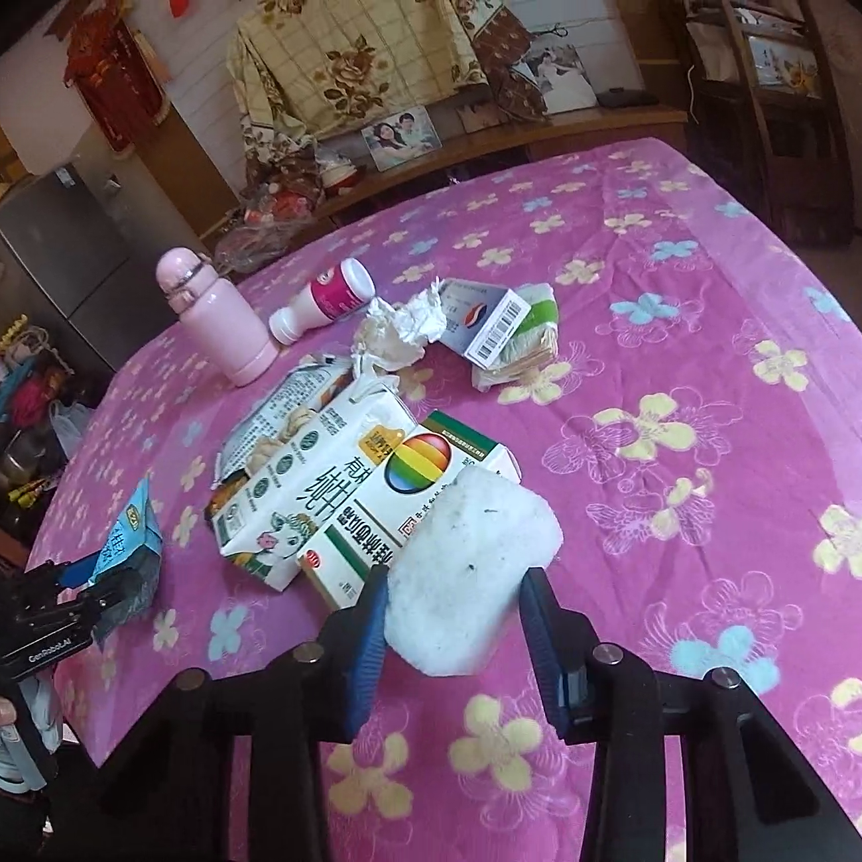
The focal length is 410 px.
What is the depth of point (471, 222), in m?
0.418
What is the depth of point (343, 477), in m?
0.194
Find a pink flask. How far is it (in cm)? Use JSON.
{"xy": [230, 333], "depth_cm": 34.5}
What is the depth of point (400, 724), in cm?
14.6
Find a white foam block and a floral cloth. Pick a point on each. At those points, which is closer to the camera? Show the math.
White foam block: pixel (458, 573), depth ≈ 11.7 cm
Floral cloth: pixel (735, 471), depth ≈ 15.0 cm
Compare the depths: 11.7 < 15.0
Closer: white foam block
